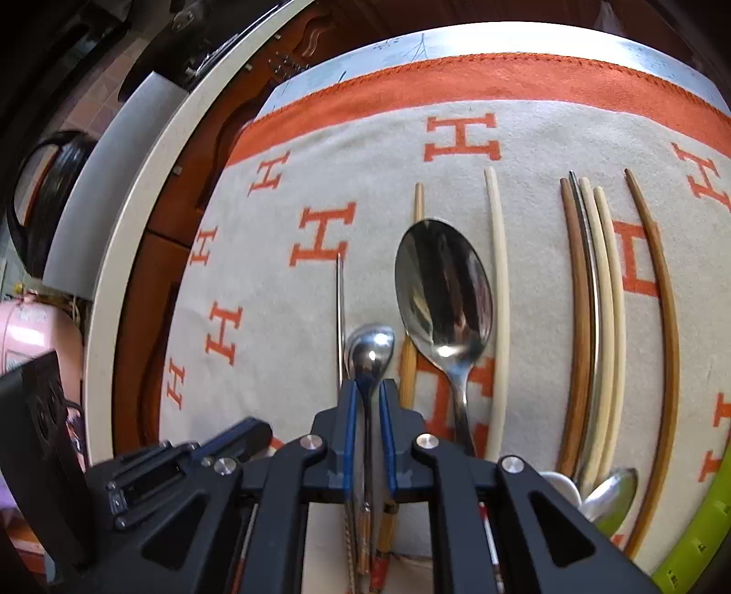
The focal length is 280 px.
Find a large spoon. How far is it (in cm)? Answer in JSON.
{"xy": [445, 293], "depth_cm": 10.6}
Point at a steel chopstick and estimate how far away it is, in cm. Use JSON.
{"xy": [340, 320], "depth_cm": 15.0}
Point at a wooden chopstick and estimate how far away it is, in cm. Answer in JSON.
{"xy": [408, 373], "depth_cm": 12.3}
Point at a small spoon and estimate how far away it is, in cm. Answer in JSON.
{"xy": [369, 352], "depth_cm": 13.0}
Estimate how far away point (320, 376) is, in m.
0.149
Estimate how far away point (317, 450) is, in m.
0.075
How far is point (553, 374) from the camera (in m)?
0.094
